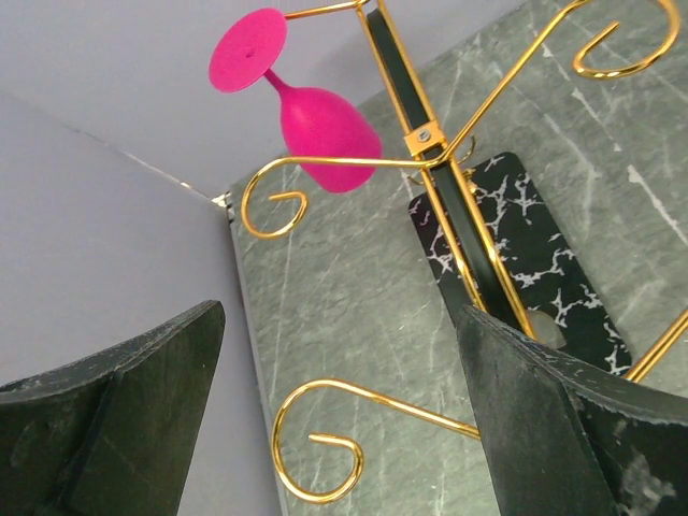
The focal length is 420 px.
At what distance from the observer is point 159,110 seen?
0.55 meters

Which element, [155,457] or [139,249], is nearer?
[155,457]

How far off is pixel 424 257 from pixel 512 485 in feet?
1.38

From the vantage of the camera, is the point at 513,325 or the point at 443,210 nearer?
the point at 513,325

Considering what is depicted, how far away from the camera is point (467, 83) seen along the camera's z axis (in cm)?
55.4

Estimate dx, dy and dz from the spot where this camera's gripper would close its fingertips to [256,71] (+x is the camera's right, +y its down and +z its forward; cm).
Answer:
(-6.5, -15.8, 15.8)

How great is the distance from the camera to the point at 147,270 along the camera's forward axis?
528mm

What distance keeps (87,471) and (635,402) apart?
95 millimetres

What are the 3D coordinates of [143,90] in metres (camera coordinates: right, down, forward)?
(-0.246, -0.210, 0.515)

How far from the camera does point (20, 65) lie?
0.44 m

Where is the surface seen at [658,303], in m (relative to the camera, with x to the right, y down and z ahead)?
(0.296, 0.040, 0.391)

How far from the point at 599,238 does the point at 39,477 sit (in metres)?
0.48

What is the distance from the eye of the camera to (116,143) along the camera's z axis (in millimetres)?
568

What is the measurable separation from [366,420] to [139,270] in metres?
0.33

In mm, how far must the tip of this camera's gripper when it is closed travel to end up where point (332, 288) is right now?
414

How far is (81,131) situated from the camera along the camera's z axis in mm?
532

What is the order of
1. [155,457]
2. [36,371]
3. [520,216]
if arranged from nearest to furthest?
[155,457]
[36,371]
[520,216]

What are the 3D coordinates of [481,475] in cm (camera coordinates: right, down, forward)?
(13.9, 21.6, 42.0)

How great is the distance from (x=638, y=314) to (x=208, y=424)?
1.567 ft

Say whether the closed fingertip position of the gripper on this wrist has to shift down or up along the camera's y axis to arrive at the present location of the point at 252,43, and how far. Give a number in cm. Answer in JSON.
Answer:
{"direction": "up", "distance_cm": 18.4}

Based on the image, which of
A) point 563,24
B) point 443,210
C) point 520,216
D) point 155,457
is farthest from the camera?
point 563,24

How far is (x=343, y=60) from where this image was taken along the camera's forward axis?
1.838 feet

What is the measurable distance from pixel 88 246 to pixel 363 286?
0.32m

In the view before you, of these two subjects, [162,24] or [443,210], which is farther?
[162,24]

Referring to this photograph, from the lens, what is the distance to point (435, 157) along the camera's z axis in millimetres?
222

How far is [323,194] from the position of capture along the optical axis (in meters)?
0.61

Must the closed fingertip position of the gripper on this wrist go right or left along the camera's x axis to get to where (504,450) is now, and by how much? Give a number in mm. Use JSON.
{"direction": "right", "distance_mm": 40}
